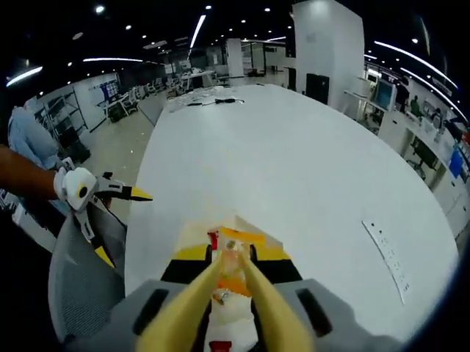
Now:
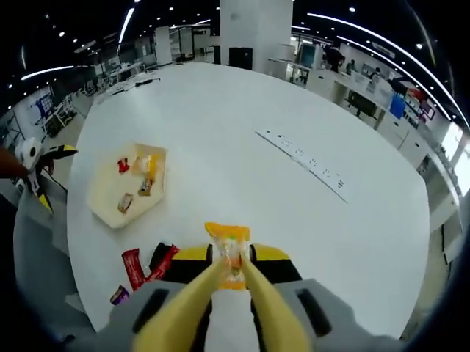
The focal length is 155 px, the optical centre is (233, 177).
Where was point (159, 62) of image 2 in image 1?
[231, 74]
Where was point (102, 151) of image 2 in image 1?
[179, 194]
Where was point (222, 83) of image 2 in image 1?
[318, 129]
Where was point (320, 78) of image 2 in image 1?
[394, 122]
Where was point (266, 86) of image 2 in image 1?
[361, 143]
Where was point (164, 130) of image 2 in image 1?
[266, 195]
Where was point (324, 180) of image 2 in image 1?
[397, 283]
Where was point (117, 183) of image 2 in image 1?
hidden
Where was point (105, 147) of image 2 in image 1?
[183, 188]
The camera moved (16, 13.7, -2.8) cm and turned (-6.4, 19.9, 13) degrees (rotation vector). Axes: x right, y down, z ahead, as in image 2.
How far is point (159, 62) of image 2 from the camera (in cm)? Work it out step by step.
In image 1: (231, 74)
Lens distortion: too large to triangulate
Depth by eye ~ 423.9 cm
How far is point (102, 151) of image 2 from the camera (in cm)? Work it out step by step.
In image 1: (179, 194)
Lens distortion: too large to triangulate
Depth by eye ~ 36.7 cm
